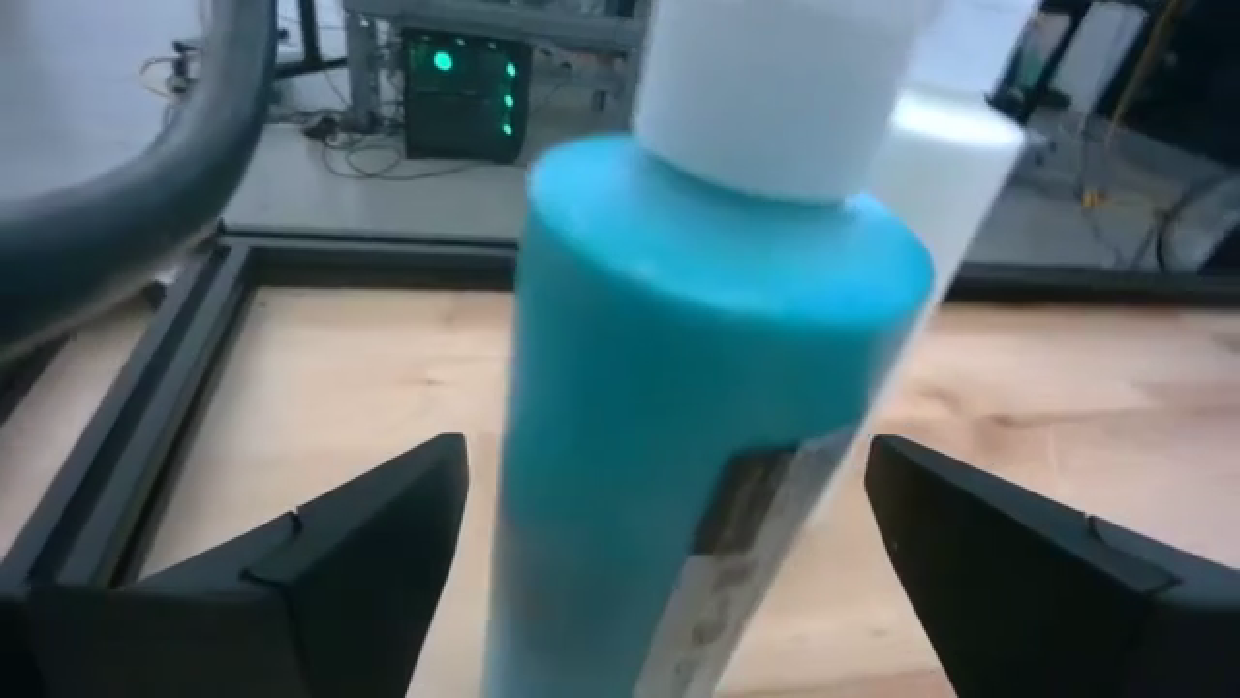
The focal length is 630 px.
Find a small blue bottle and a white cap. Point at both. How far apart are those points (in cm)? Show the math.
Small blue bottle: at (725, 282), depth ≈ 5.7 cm
White cap: at (772, 74), depth ≈ 5.3 cm
Difference across the image ≈ 1.8 cm
Depth difference = 5.7 - 5.3 = 0.4 cm
Total distance = √(difference across the image² + depth difference²) = √(1.8² + 0.4²) = 1.8 cm
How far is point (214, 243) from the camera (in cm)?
25.6
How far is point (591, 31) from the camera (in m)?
2.691
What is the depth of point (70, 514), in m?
0.152
